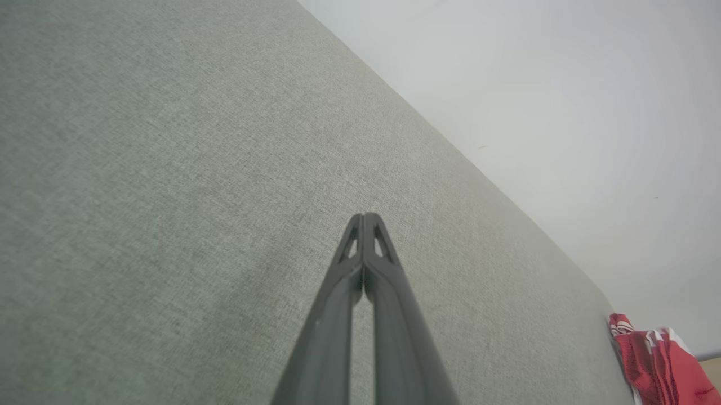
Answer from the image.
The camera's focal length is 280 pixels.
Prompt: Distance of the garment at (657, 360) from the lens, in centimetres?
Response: About 34.7cm

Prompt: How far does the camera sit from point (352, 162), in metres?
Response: About 0.224m

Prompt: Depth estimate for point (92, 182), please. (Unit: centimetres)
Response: About 11.7cm

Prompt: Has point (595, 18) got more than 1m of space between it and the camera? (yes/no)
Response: No

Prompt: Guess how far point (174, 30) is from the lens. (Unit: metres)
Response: About 0.183m

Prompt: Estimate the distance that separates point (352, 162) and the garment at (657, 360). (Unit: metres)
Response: About 0.497m

